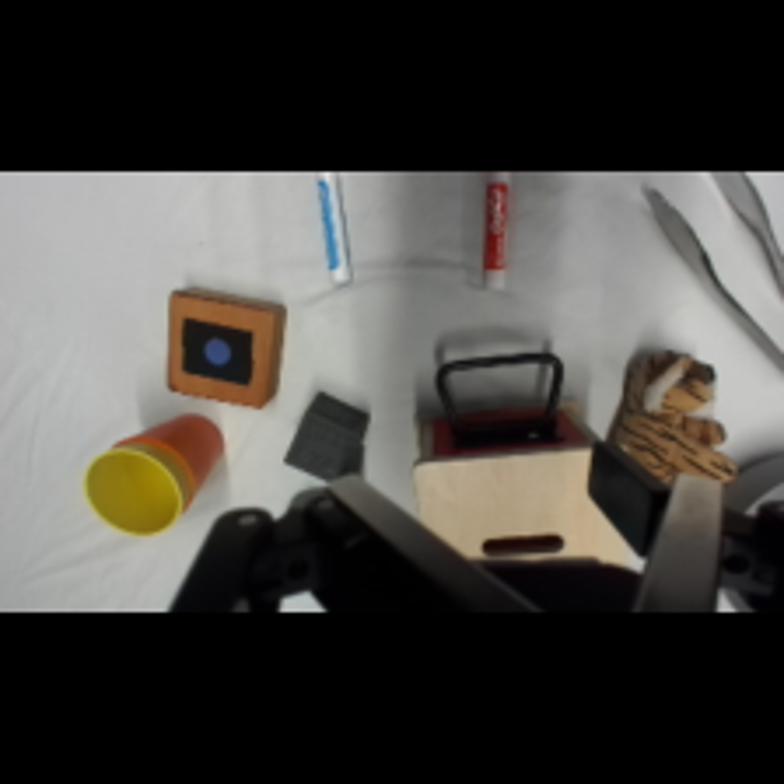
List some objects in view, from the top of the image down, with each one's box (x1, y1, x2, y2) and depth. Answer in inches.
1. blue and white marker: [318, 172, 354, 287]; 14.0 in
2. red marker: [483, 172, 511, 290]; 13.6 in
3. metal tongs: [644, 172, 784, 368]; 13.5 in
4. orange wooden block: [168, 290, 287, 410]; 14.5 in
5. tiger plush toy: [609, 354, 738, 483]; 14.2 in
6. wooden box with handle: [413, 354, 630, 567]; 12.5 in
7. black fabric piece: [284, 396, 371, 483]; 14.8 in
8. yellow cup: [84, 444, 192, 536]; 15.3 in

